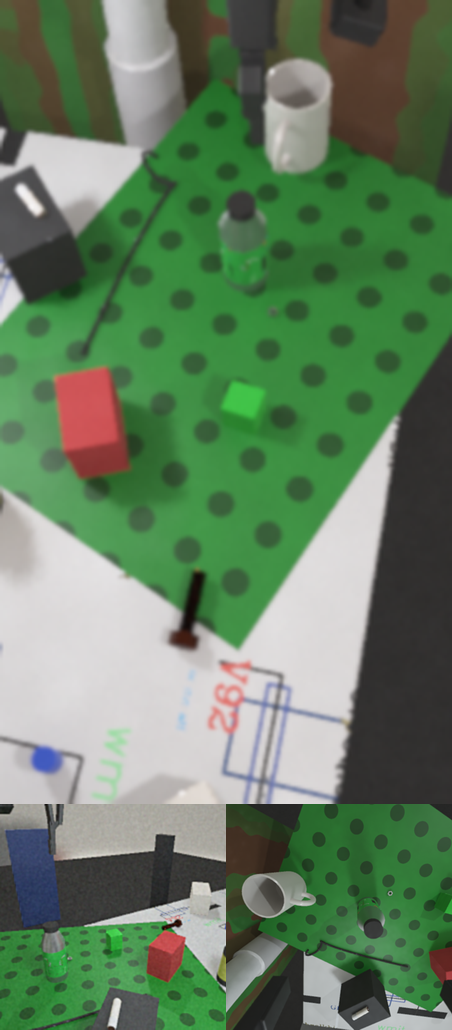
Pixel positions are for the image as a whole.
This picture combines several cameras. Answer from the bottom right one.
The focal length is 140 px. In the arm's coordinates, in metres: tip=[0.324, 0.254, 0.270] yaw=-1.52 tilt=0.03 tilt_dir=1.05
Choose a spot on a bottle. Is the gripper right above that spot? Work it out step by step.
Bottle: at (370, 917)
Going straight down, the gripper lands at: (358, 897)
Offset right in the picture ≈ 0.018 m
Offset up in the picture ≈ -0.010 m
Picture right, in the arm's axes = (cos(yaw), sin(yaw)) = (cos(-1.52), sin(-1.52)) = (0.051, -0.999)
Picture up, in the arm's axes = (-sin(yaw), cos(yaw)) = (0.999, 0.051)
Move = offset right * picture right + offset up * picture up = 0.018 * (0.051, -0.999) + (-0.010) * (0.999, 0.051) = (-0.009, -0.018) m
Target = tip + move = (0.324, 0.254) + (-0.009, -0.018) = (0.315, 0.236) m
Length of the move = sqrt((-0.009)^2 + (-0.018)^2) = 0.02012 m
Lined up (within 0.02 m)? 0.02012 >= 0.02, so no
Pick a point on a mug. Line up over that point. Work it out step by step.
Mug: at (272, 895)
Going straight down, the gripper lands at: (358, 897)
Offset right in the picture ≈ -0.189 m
Offset up in the picture ≈ 0.005 m
Picture right, in the arm's axes = (cos(yaw), sin(yaw)) = (cos(-1.52), sin(-1.52)) = (0.051, -0.999)
Picture up, in the arm's axes = (-sin(yaw), cos(yaw)) = (0.999, 0.051)
Move = offset right * picture right + offset up * picture up = -0.189 * (0.051, -0.999) + 0.005 * (0.999, 0.051) = (-0.005, 0.189) m
Target = tip + move = (0.324, 0.254) + (-0.005, 0.189) = (0.319, 0.443) m
Length of the move = sqrt((-0.005)^2 + 0.189^2) = 0.189 m
Lined up to begin with (within 0.02 m)? 0.189 >= 0.02, so no
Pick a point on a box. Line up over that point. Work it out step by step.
Box: at (362, 998)
Going straight down, the gripper lands at: (358, 897)
Offset right in the picture ≈ 0.016 m
Offset up in the picture ≈ -0.220 m
Picture right, in the arm's axes = (cos(yaw), sin(yaw)) = (cos(-1.52), sin(-1.52)) = (0.051, -0.999)
Picture up, in the arm's axes = (-sin(yaw), cos(yaw)) = (0.999, 0.051)
Move = offset right * picture right + offset up * picture up = 0.016 * (0.051, -0.999) + (-0.220) * (0.999, 0.051) = (-0.219, -0.027) m
Target = tip + move = (0.324, 0.254) + (-0.219, -0.027) = (0.105, 0.227) m
Length of the move = sqrt((-0.219)^2 + (-0.027)^2) = 0.221 m
Lined up to begin with (within 0.02 m)? 0.221 >= 0.02, so no
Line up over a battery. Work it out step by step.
Battery: at (360, 1013)
Going straight down, the gripper lands at: (358, 897)
Offset right in the picture ≈ 0.012 m
Offset up in the picture ≈ -0.246 m
Picture right, in the arm's axes = (cos(yaw), sin(yaw)) = (cos(-1.52), sin(-1.52)) = (0.051, -0.999)
Picture up, in the arm's axes = (-sin(yaw), cos(yaw)) = (0.999, 0.051)
Move = offset right * picture right + offset up * picture up = 0.012 * (0.051, -0.999) + (-0.246) * (0.999, 0.051) = (-0.245, -0.025) m
Target = tip + move = (0.324, 0.254) + (-0.245, -0.025) = (0.079, 0.229) m
Length of the move = sqrt((-0.245)^2 + (-0.025)^2) = 0.246 m
Lined up to begin with (within 0.02 m)? 0.246 >= 0.02, so no
